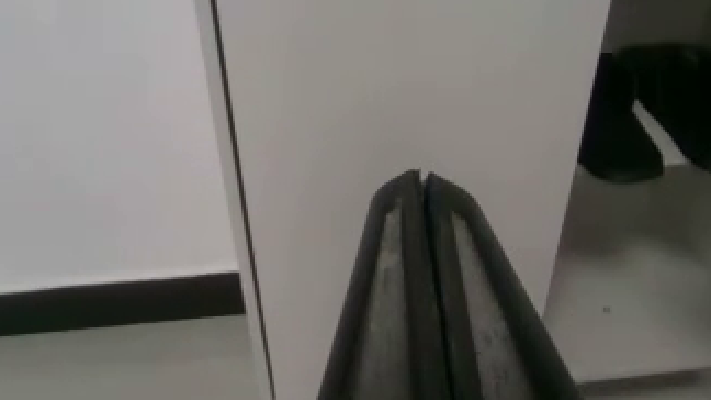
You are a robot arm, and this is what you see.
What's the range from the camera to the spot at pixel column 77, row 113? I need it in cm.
approx. 73.4 cm

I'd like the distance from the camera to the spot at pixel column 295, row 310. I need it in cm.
approx. 54.6 cm

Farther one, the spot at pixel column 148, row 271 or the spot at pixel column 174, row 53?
the spot at pixel column 148, row 271

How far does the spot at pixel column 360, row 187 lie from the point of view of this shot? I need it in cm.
approx. 48.4 cm

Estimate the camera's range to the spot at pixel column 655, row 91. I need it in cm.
approx. 68.0 cm

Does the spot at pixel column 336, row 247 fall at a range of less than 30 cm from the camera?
no

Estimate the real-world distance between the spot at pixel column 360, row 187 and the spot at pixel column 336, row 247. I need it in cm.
approx. 5.3 cm

